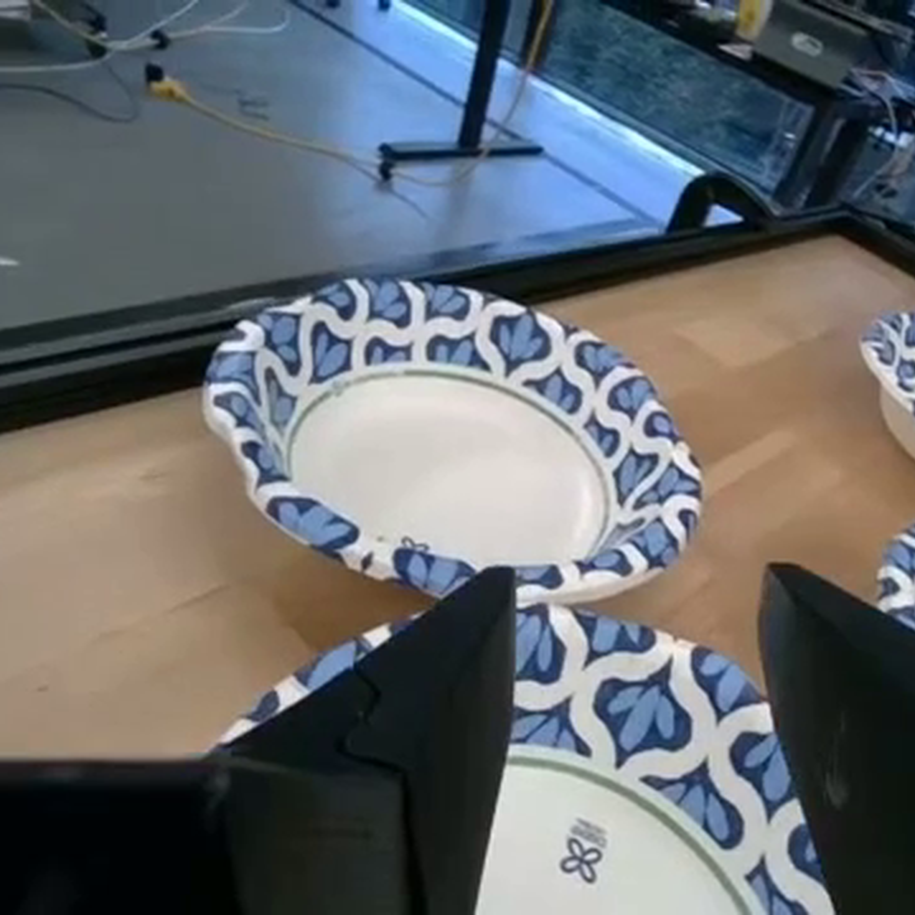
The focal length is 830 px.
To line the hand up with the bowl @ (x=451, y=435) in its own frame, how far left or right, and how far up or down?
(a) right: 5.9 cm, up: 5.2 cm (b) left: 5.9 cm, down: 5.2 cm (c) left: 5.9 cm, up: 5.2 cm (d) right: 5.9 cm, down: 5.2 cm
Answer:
(b)
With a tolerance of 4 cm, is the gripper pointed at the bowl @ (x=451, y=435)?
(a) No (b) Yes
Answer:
(a)
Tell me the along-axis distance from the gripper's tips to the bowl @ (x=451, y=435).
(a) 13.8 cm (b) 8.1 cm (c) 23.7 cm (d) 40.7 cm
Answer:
(c)
